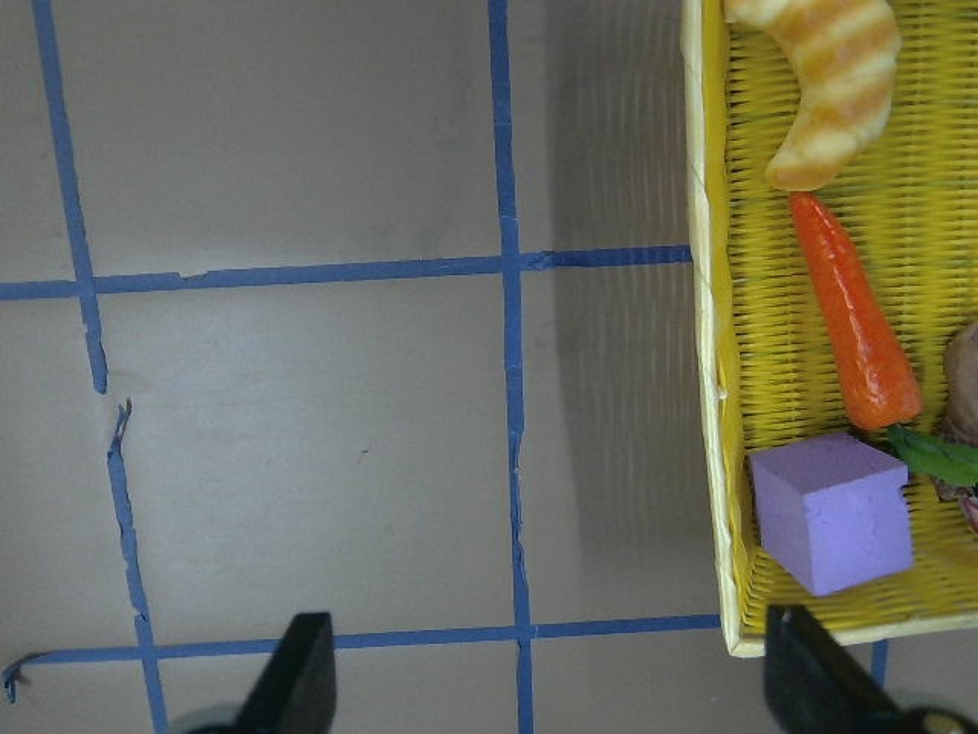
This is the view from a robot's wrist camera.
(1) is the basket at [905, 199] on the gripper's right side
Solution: Yes
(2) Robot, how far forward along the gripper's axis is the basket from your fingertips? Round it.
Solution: About 25 cm
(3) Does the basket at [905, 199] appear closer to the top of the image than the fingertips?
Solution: Yes
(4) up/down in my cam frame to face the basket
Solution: Up
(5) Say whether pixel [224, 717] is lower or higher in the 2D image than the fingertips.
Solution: Lower
